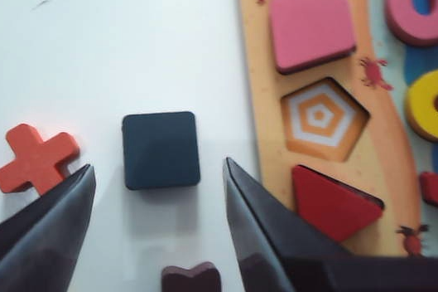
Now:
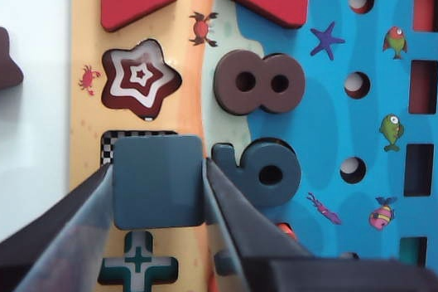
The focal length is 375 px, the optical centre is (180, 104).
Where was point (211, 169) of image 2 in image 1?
on the gripper
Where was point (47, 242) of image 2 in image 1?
on the gripper
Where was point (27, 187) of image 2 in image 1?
out of view
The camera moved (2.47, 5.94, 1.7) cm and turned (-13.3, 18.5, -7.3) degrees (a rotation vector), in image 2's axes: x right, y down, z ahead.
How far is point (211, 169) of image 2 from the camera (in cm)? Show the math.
In image 1: it moves with the camera, so can't triangulate
Estimated depth: about 10.6 cm
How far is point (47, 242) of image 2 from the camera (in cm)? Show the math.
In image 1: it moves with the camera, so can't triangulate
Estimated depth: about 6.9 cm
